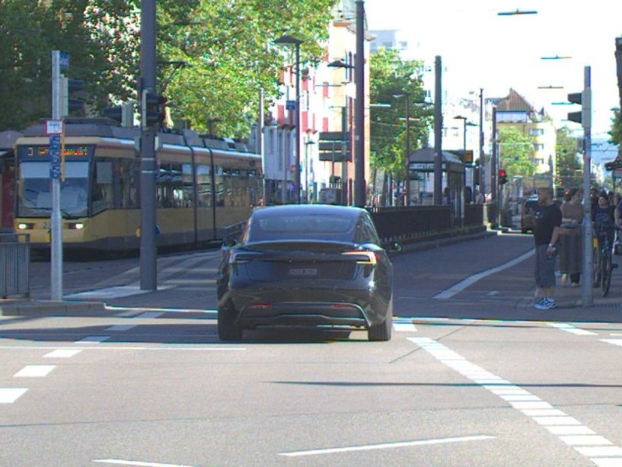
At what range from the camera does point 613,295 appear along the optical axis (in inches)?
1491

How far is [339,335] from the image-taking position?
26.3 metres

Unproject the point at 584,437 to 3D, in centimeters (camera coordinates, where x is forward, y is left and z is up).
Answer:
(1585, -166, -123)

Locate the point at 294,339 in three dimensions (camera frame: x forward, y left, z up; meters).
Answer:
(26.54, 0.17, -1.07)

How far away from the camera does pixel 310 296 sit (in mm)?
26207

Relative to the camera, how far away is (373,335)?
26.4 metres

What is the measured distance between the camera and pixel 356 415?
1798cm

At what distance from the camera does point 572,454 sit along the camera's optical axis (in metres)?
14.8

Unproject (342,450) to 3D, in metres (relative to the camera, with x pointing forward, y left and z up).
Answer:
(15.23, -0.19, -1.26)

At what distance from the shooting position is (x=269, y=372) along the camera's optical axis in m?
23.7

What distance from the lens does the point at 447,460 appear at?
47.8 feet

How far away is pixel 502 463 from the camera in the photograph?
46.6ft
